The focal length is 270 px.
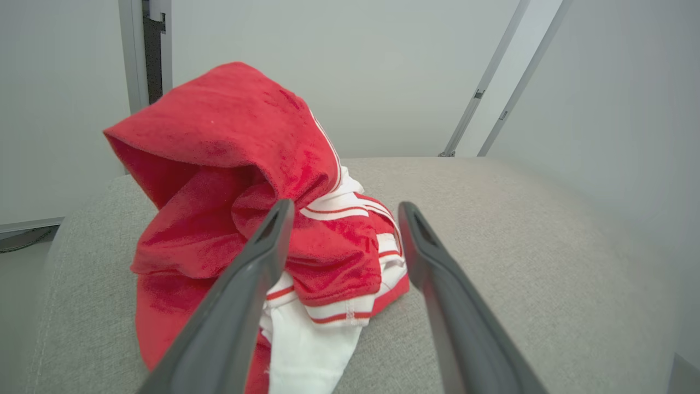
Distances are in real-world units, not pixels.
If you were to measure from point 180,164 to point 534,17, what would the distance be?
123.5cm

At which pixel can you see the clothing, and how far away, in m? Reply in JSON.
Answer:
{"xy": [245, 181], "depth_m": 0.170}

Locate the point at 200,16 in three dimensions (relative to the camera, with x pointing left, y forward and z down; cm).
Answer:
(27.2, 48.2, -33.6)

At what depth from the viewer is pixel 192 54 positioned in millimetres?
512

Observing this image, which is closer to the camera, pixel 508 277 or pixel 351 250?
pixel 351 250

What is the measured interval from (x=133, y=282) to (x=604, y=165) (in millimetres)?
1110

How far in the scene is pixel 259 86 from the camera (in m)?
0.15

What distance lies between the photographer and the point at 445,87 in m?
0.96

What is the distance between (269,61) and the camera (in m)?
0.59

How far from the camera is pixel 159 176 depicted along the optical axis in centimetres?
16.4

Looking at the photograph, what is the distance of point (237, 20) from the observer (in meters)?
0.52

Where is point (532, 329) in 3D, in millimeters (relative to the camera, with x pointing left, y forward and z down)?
(-186, 261, 133)

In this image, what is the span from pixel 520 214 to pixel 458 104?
71.5 centimetres

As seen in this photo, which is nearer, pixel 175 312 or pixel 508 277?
pixel 175 312

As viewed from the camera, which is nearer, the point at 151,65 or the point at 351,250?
the point at 351,250

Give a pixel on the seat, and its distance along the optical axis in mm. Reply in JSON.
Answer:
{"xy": [519, 246], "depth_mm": 381}

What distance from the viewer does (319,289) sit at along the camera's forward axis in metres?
0.16

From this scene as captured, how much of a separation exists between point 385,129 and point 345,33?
35.6 centimetres

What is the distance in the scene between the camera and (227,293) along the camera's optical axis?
0.07 meters
